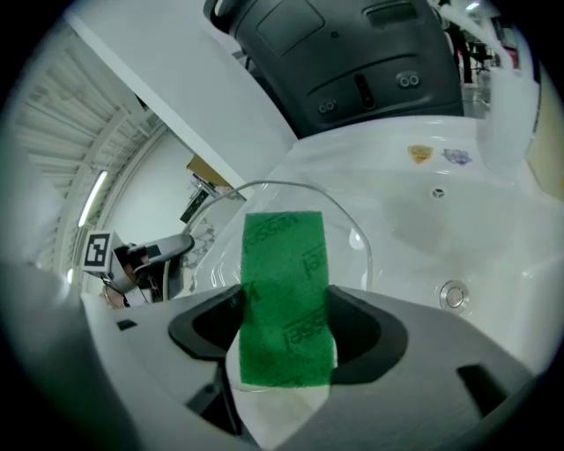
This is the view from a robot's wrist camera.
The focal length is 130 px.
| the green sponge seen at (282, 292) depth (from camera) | 3 inches. |
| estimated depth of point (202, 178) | 50 inches. |
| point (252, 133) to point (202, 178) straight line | 49 inches. |
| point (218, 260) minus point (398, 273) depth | 6 inches. |
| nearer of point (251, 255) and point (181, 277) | Point (251, 255). |
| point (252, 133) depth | 13 inches. |
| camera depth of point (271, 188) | 13 inches. |
